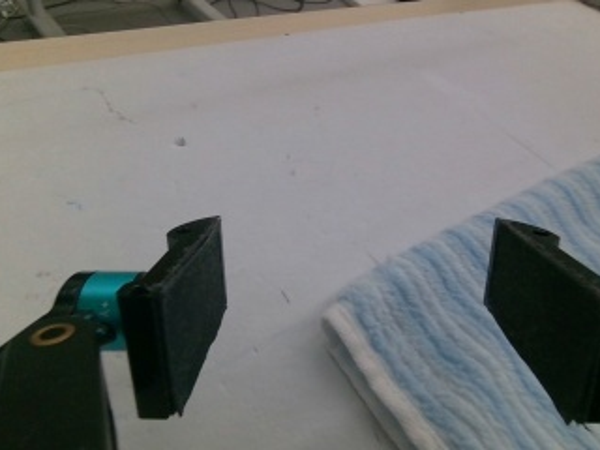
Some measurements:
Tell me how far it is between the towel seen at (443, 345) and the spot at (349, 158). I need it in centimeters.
Around 10.9 cm
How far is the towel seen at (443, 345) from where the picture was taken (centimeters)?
Around 15.0 cm
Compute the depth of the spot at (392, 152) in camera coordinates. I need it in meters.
Around 0.226 m
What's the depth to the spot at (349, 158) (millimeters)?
Around 218 mm
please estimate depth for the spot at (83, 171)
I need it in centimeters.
Around 18.6 cm
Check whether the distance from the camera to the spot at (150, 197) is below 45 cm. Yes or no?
Yes
